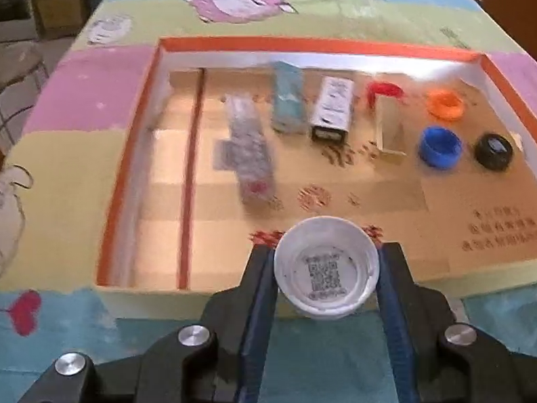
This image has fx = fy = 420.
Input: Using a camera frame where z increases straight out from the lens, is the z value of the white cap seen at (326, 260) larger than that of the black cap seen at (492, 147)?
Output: No
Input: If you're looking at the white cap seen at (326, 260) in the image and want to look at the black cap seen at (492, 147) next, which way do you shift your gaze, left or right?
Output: Right
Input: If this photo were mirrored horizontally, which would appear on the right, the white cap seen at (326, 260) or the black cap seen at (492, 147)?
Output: The white cap
